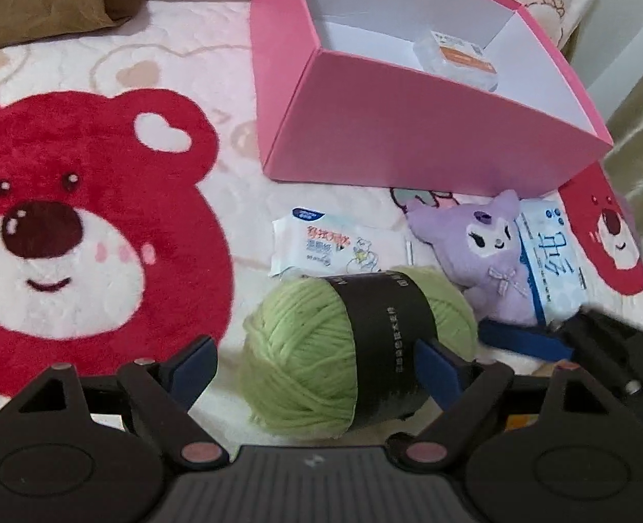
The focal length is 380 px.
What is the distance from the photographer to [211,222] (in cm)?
22.6

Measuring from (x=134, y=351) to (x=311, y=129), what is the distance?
0.500 feet

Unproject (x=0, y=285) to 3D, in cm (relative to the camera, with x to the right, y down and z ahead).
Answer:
(-18.2, 1.5, 16.0)

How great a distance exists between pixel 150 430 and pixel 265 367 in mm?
88

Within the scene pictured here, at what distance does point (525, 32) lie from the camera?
325mm

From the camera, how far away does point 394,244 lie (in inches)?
9.73

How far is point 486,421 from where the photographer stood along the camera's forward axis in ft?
0.237

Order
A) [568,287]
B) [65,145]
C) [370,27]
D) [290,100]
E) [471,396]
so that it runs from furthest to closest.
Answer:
[370,27] > [568,287] > [65,145] > [290,100] > [471,396]

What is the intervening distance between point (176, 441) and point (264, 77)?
0.240 meters

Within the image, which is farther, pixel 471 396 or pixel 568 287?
pixel 568 287

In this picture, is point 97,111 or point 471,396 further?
point 97,111

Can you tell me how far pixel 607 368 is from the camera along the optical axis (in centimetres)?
14.4

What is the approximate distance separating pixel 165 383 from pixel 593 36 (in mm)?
1046

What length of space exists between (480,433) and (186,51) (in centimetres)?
32.1

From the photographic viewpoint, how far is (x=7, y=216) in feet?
0.571

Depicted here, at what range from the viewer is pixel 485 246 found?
0.250 metres

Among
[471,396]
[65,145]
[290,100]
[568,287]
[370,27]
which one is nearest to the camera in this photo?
[471,396]

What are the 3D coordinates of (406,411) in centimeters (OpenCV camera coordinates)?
(4.0, 7.0, 16.8)

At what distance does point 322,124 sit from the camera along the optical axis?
0.648ft

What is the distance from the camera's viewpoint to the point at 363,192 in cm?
27.5

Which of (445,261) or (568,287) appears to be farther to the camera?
(568,287)

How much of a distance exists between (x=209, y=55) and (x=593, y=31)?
0.894m

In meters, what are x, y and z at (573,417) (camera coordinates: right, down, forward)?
(0.052, 0.032, 0.061)
